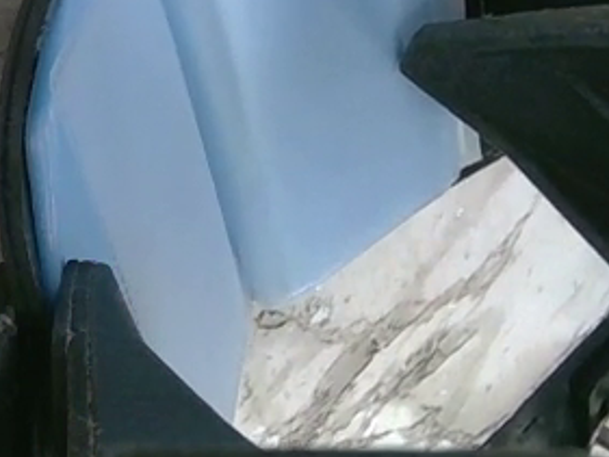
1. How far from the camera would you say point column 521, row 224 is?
31.9 cm
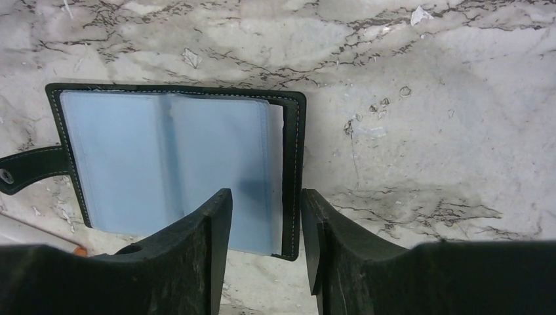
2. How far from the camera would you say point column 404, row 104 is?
15.8 cm
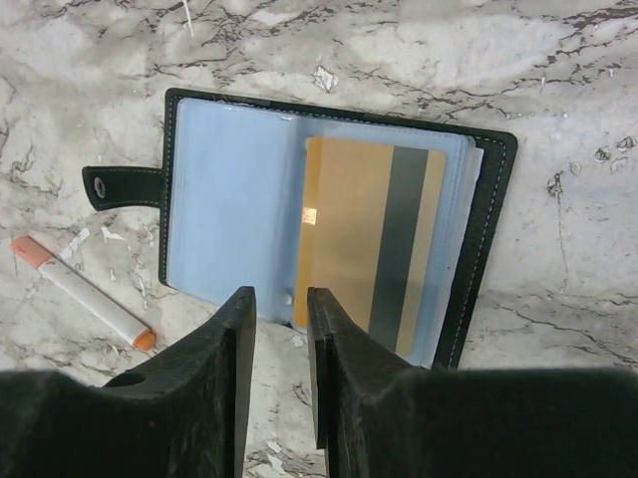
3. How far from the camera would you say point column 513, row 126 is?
15.9 cm
